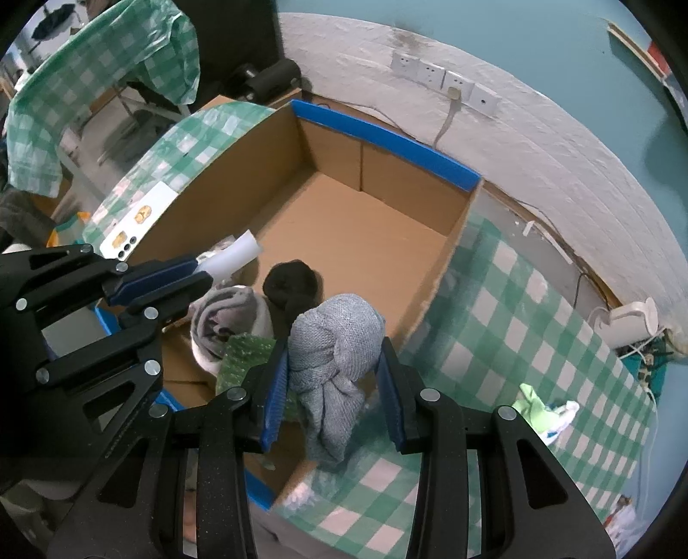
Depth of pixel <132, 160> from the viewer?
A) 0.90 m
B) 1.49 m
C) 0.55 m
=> A
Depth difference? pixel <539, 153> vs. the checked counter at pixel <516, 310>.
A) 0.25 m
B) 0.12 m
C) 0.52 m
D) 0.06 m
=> A
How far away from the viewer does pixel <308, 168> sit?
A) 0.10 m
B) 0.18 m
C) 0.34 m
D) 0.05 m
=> C
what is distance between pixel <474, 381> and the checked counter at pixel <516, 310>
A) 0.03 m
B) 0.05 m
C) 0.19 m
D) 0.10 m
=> D
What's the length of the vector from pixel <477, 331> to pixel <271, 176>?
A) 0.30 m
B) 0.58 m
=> A
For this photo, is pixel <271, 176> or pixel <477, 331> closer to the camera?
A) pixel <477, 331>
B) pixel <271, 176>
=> A
